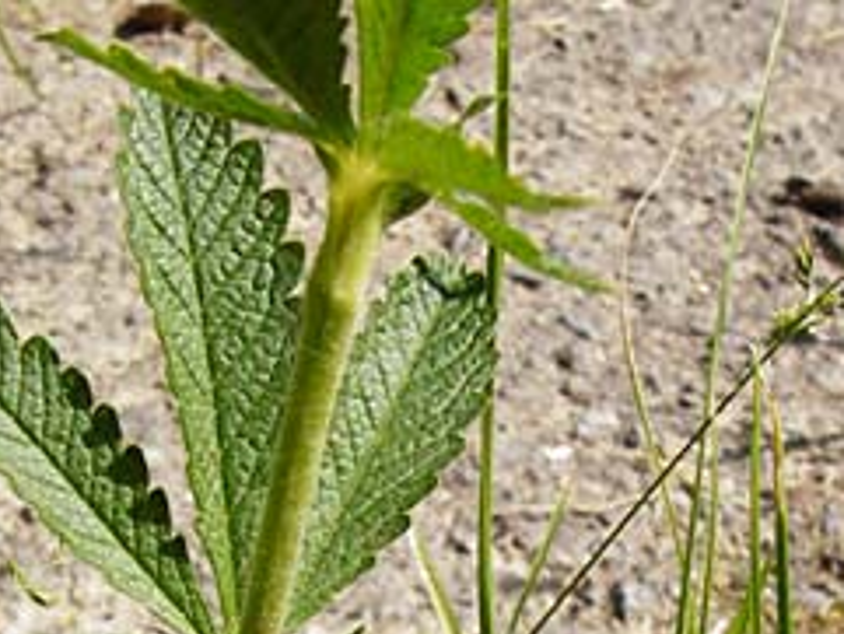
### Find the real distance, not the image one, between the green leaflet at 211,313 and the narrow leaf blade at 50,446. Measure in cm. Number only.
2.4

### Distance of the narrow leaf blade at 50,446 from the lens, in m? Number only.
0.487

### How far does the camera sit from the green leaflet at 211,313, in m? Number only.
0.485

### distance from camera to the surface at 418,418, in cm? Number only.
48.9

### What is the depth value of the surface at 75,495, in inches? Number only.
19.2

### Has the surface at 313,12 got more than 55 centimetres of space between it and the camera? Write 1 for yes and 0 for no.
0

